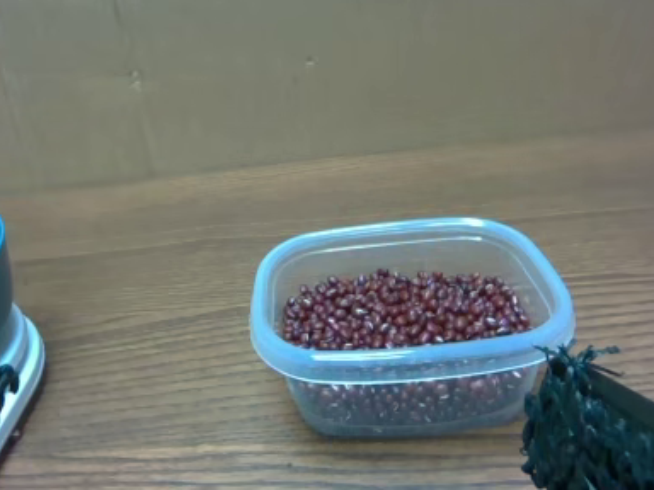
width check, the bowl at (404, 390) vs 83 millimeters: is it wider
yes
